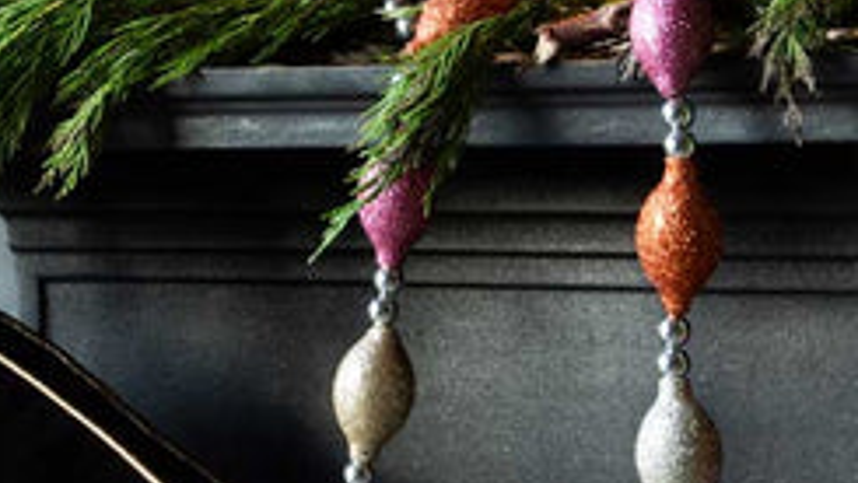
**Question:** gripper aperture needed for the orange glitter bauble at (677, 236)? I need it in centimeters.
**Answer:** 4cm.

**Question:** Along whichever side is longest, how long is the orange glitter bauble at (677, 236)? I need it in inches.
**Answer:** 3in.

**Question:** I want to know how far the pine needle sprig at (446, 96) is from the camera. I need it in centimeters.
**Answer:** 157cm.

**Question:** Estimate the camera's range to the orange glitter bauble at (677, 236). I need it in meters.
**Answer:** 1.56m.

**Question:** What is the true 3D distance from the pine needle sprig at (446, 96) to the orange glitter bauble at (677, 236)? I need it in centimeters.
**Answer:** 12cm.

